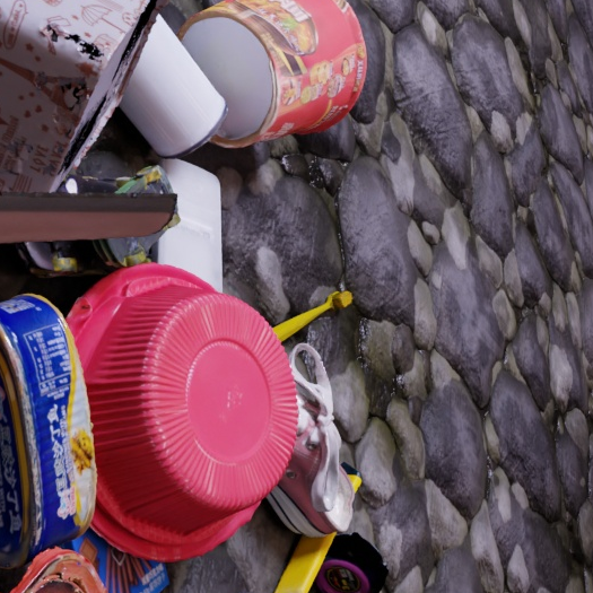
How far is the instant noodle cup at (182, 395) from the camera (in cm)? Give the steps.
Edges: (171, 265), (171, 562)
True span ≈ 18.9 cm
Apparent span = 562 - 265 = 297 px
Focal length ≈ 1040 px
Distance from the camera = focal length · true span / apparent span = 1040 · 18.9 / 297 = 66.2 cm
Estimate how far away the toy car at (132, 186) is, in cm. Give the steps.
Edges: (145, 167), (145, 263)
True span ≈ 6.2 cm
Apparent span = 263 - 167 = 96 px
Distance from the camera = focal length · true span / apparent span = 1040 · 6.2 / 96 = 67.2 cm
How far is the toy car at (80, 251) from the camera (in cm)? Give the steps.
Edges: (18, 253), (161, 232)
True span ≈ 9.5 cm
Apparent span = √((161 - 18)² + (253 - 232)²) = 145 px
Distance from the camera = focal length · true span / apparent span = 1040 · 9.5 / 145 = 68.1 cm
